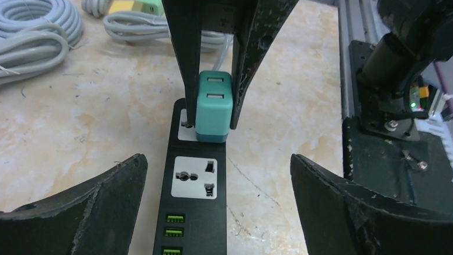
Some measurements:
To avoid the black power strip at column 192, row 224, the gripper should sidestep right.
Measured along the camera's axes, the move that sends the black power strip at column 192, row 224 to where the teal plug at column 214, row 108 is comes to 0.6 in right, 3.1 in up and 0.2 in forward.
